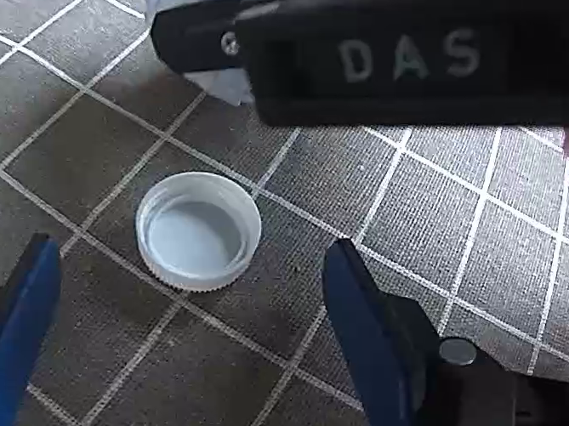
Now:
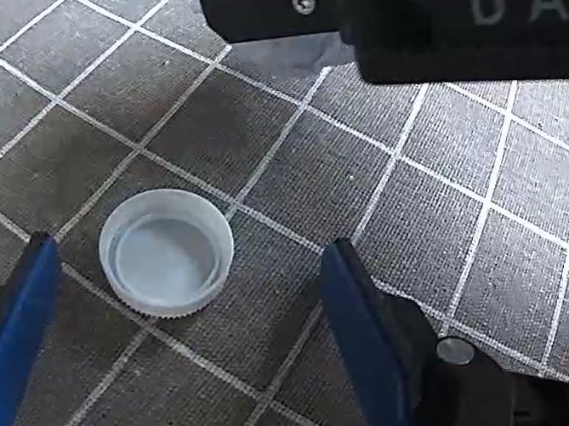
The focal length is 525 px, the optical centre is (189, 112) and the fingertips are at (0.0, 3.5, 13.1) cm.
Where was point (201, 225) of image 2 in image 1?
[227, 207]
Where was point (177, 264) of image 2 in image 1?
[206, 242]
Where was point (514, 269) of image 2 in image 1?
[509, 255]
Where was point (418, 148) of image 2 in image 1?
[420, 143]
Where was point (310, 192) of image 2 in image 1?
[325, 180]
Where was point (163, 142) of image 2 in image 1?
[188, 131]
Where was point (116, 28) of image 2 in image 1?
[139, 24]
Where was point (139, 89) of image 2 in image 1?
[163, 81]
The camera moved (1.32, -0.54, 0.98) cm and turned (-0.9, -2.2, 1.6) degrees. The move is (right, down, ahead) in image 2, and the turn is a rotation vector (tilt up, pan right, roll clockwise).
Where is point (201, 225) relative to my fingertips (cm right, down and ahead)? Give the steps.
In image 1: (227, 207)
Lens distortion: small
Corrected for the turn = (227, 207) rotated by (0.9, 2.2, -1.6) degrees = (250, 197)
Shift in x = 250 - 201 = 49 px
Pixels from centre = 250 - 189 = 61 px
Depth = (focal length * move right - pixels from centre * move ahead) / shift = (525 * 1.32 - 61 * 0.98) / 49 = (693 - 59.78) / 49 = 633.22 / 49 = 12.9 cm
Right of the camera = (x - centre x) * depth / focal length = (201 - 189) * 12.9 / 525 = 0.3 cm
Down from the camera = (y - centre y) * depth / focal length = (225 - 112) * 12.9 / 525 = 2.8 cm
From the fingertips = (right, down, depth) - fingertips = (0.3, 2.8, 12.9) - (0.0, 3.5, 13.1) = (0.3, -0.7, -0.2) cm
If I closed now, would that point be between the fingertips? yes
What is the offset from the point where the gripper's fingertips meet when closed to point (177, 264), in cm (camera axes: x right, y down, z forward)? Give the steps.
In image 1: (206, 242)
Lens distortion: small
Corrected for the turn = (206, 242) rotated by (0.9, 2.2, -1.6) degrees = (230, 233)
Shift in x = 230 - 177 = 53 px
Pixels from centre = 230 - 189 = 41 px
Depth = (focal length * move right - pixels from centre * move ahead) / shift = (525 * 1.32 - 41 * 0.98) / 53 = (693 - 40.18) / 53 = 652.82 / 53 = 12.3 cm
Right of the camera = (x - centre x) * depth / focal length = (177 - 189) * 12.3 / 525 = -0.3 cm
Down from the camera = (y - centre y) * depth / focal length = (264 - 112) * 12.3 / 525 = 3.6 cm
From the fingertips = (right, down, depth) - fingertips = (-0.3, 3.6, 12.3) - (0.0, 3.5, 13.1) = (-0.3, 0.1, -0.8) cm
If I closed now, would that point be between the fingertips? yes
